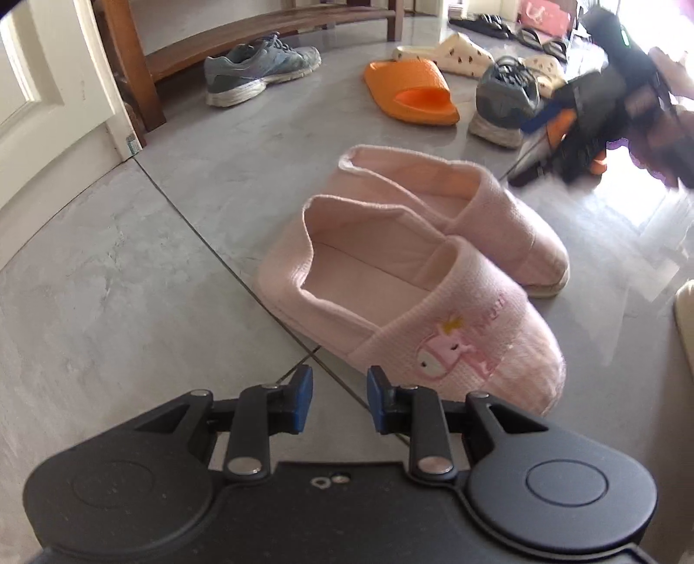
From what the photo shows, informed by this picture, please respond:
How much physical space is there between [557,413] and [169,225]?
40.5 centimetres

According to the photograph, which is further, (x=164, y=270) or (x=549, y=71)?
(x=549, y=71)

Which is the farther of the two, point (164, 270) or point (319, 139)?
point (319, 139)

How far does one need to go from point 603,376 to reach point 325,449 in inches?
9.45

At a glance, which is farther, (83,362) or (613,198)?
(613,198)

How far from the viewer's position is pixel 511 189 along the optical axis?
329 millimetres

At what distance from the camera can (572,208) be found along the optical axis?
31.1 cm

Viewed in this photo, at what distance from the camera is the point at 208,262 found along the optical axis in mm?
279

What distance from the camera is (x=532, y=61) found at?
506 mm

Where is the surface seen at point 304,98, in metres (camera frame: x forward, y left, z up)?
(0.451, 0.064, 0.321)

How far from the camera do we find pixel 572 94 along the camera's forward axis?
16.8cm

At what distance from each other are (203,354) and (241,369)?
0.035m

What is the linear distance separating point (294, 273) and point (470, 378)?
0.407 feet

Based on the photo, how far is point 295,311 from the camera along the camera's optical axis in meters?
0.199

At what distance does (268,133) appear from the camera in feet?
1.291

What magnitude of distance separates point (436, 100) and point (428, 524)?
19.39 inches

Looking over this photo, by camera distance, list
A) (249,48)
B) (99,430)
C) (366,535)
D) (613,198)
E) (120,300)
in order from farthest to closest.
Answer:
(249,48), (613,198), (120,300), (99,430), (366,535)

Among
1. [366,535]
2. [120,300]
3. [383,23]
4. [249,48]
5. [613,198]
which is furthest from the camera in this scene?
[383,23]

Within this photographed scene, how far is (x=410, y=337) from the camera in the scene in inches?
7.04

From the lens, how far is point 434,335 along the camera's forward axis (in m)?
0.177

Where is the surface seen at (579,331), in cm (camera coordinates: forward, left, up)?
(23.0, -20.9, -3.1)

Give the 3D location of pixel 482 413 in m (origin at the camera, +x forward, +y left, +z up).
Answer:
(0.079, -0.038, -0.032)

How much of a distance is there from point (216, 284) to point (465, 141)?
360 millimetres
